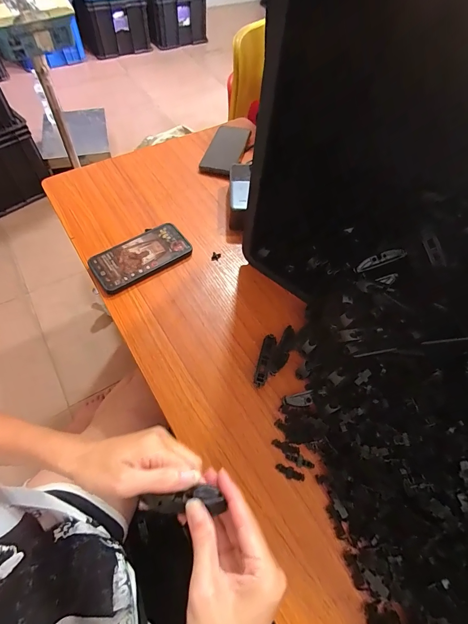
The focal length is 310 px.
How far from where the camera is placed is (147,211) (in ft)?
1.99

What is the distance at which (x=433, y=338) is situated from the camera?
453 mm

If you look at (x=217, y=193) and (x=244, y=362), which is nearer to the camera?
(x=244, y=362)

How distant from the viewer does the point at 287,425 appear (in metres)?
0.41

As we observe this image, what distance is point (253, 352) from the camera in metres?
0.47

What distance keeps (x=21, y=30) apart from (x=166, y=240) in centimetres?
105.2

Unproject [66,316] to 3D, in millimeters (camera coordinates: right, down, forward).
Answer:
(-633, 16, 1185)

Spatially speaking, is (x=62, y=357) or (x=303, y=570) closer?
(x=303, y=570)

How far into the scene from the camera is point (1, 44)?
95.7cm

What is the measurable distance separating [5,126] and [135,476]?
1.57 m

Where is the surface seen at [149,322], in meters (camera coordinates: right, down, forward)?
(-0.129, 0.017, 0.479)

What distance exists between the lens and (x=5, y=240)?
1403mm

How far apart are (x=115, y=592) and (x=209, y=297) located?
40.9 centimetres

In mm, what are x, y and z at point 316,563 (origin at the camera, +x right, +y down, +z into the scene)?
(90, 273, 341)

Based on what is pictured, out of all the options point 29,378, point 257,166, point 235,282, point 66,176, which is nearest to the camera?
point 257,166

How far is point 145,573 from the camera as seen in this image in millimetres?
607

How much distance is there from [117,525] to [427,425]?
50.2cm

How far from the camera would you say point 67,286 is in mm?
1249

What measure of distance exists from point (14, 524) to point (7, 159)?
4.970 feet

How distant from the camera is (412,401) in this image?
382mm

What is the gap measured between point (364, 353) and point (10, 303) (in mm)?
1281

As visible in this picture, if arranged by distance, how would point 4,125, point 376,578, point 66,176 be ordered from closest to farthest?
1. point 376,578
2. point 66,176
3. point 4,125
